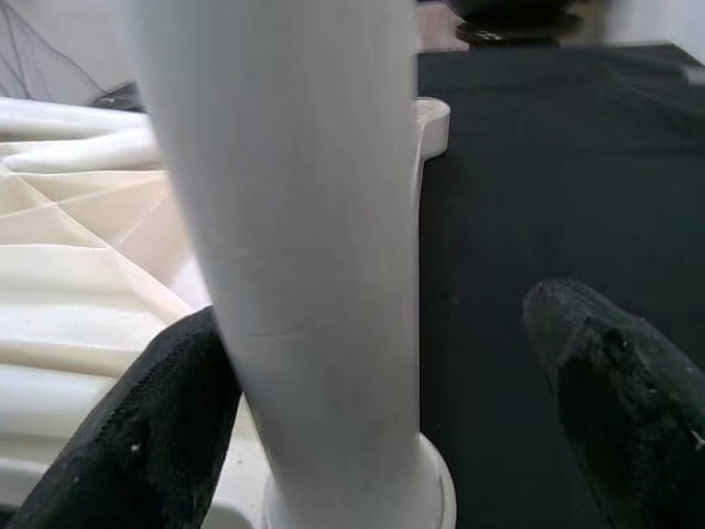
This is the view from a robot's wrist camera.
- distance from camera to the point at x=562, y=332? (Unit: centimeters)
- approximately 8.3 cm
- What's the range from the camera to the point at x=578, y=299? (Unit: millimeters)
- approximately 83 mm
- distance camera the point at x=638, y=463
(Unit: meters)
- approximately 0.064 m
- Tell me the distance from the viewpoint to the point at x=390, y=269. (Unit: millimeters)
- approximately 69 mm
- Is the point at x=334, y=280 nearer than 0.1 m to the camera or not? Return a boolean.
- true
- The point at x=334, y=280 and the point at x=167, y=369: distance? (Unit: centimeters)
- approximately 3.0 cm
